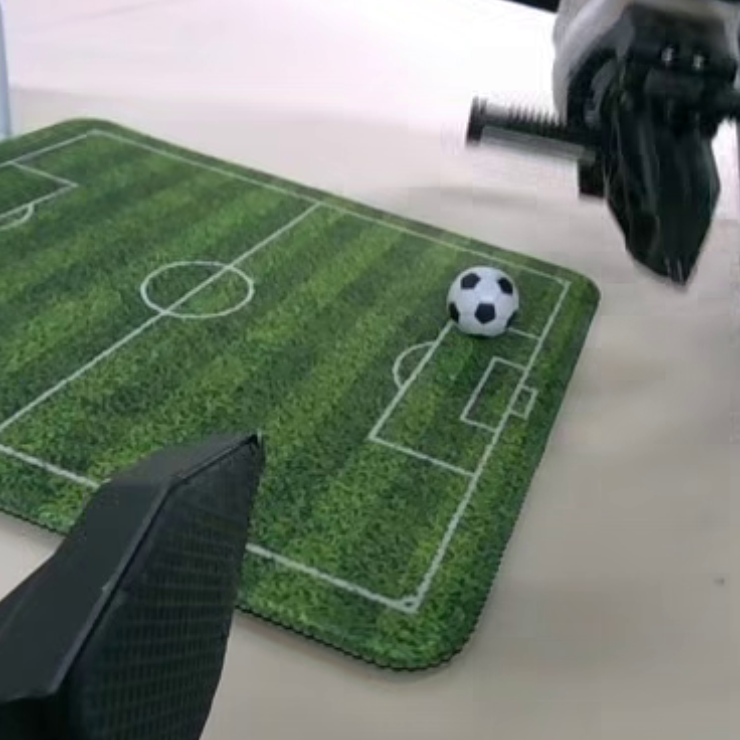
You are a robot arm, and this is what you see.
Query: How much is the width of the ball?
Result: 0.8 inches
